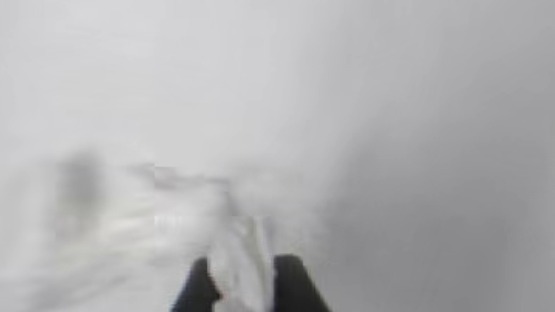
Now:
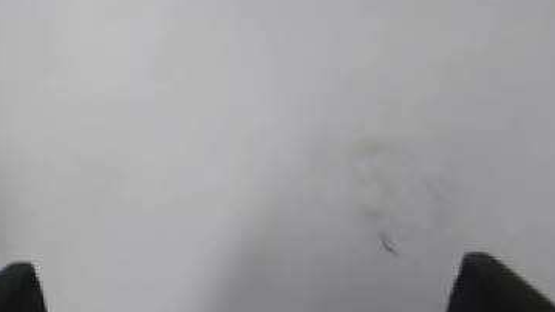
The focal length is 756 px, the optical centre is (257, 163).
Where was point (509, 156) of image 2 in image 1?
[355, 190]
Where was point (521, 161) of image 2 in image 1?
[374, 194]
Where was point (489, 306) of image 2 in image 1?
on the gripper
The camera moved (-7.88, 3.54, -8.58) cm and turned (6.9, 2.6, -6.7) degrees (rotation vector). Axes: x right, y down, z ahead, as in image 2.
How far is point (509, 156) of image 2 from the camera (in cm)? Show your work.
Same point in image 1: (355, 190)
Lens distortion: small
Corrected for the turn = (355, 190) rotated by (-6.9, -2.6, 6.7) degrees = (312, 291)
Shift in x = 312 - 509 = -197 px
Pixels from centre = 312 - 257 = 55 px
Depth = (focal length * move right - pixels from centre * move ahead) / shift = (756 * (-7.88) - 55 * (-8.58)) / (-197) = (-5957.28 - (-471.9)) / (-197) = -5485.38 / (-197) = 27.8 cm
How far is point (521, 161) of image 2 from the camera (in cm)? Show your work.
Same point in image 1: (374, 194)
Lens distortion: small
Corrected for the turn = (374, 194) rotated by (-6.9, -2.6, 6.7) degrees = (331, 297)
Shift in x = 331 - 521 = -190 px
Pixels from centre = 331 - 257 = 74 px
Depth = (focal length * move right - pixels from centre * move ahead) / shift = (756 * (-7.88) - 74 * (-8.58)) / (-190) = (-5957.28 - (-634.92)) / (-190) = -5322.36 / (-190) = 28.0 cm
